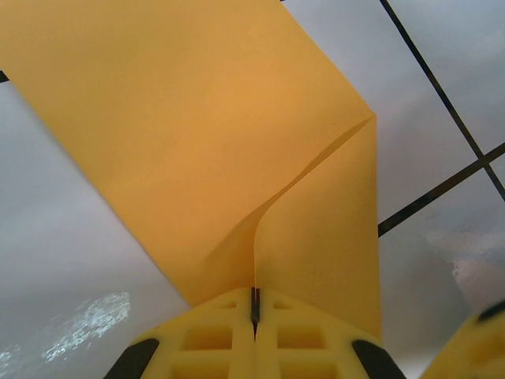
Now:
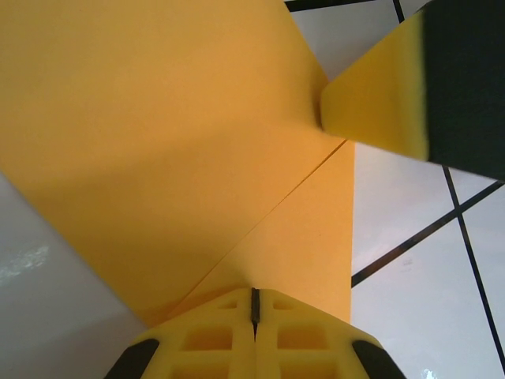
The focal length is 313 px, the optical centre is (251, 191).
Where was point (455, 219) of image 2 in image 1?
[482, 170]
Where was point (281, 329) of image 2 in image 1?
on the gripper
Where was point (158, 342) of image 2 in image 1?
on the gripper
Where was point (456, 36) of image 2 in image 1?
out of view
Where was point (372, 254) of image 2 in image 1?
[386, 210]
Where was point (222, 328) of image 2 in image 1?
on the gripper
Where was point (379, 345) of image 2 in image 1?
on the gripper
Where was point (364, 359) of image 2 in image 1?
on the gripper
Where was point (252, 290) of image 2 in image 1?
on the gripper
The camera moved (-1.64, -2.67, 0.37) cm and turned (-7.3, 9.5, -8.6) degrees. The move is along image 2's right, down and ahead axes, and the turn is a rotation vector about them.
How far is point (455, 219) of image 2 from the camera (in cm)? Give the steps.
Same point in image 1: (482, 170)
Lens distortion: small
With the camera's turn undone = (482, 170) rotated by (7.3, -9.5, 8.6) degrees = (415, 162)
Parallax in y = 162 - 219 = -57 px
Pixels from centre = 162 - 191 = -29 px
Depth = (focal length * move down - pixels from centre * move ahead) / parallax = (313 * (-2.67) - (-29) * 0.37) / (-57) = (-835.71 - (-10.73)) / (-57) = -824.98 / (-57) = 14.5 cm
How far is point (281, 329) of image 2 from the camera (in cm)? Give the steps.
Same point in image 1: it moves with the camera, so can't triangulate
Depth by eye: about 7.0 cm
